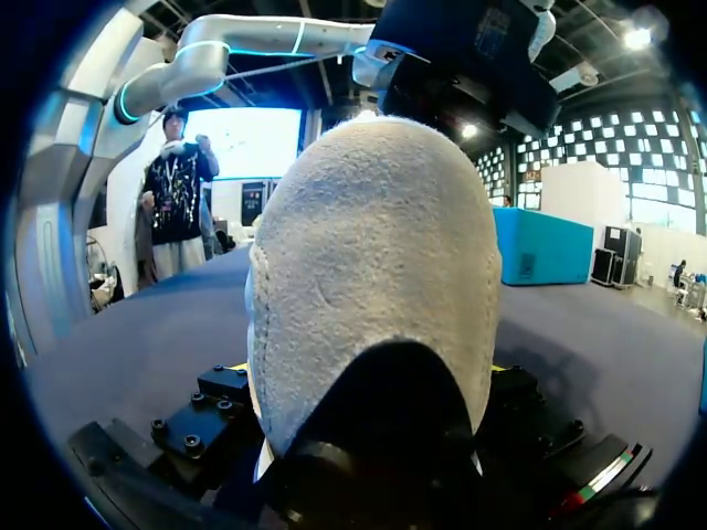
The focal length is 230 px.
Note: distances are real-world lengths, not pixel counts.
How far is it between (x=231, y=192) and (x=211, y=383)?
16.777 feet

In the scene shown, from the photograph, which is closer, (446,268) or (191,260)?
(446,268)

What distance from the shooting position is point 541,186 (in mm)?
4421

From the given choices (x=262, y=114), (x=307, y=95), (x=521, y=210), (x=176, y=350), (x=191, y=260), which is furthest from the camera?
(x=307, y=95)

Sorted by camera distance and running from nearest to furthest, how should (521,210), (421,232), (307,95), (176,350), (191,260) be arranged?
(421,232)
(176,350)
(521,210)
(191,260)
(307,95)

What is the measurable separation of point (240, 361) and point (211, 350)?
0.034m

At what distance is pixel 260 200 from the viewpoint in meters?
4.505

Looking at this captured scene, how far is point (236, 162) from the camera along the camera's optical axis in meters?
1.524

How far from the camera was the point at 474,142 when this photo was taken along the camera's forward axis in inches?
224.43

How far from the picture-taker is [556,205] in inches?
160.07

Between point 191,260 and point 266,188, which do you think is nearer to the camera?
point 191,260

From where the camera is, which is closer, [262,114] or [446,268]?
[446,268]

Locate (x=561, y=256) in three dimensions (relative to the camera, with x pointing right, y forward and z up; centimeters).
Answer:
(40.2, 36.2, 3.1)

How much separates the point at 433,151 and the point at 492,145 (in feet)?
25.170

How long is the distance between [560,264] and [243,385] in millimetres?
541

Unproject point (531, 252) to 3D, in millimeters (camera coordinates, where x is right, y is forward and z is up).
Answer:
(302, 353, 35)

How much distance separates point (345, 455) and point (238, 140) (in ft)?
6.909

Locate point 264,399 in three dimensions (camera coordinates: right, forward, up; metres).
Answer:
(-0.027, 0.050, -0.034)

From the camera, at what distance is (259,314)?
0.173 ft

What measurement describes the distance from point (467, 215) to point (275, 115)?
83.79 inches

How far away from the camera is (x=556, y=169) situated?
385.5cm

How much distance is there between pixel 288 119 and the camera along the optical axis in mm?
1589

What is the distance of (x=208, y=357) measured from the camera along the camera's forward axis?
0.142 meters
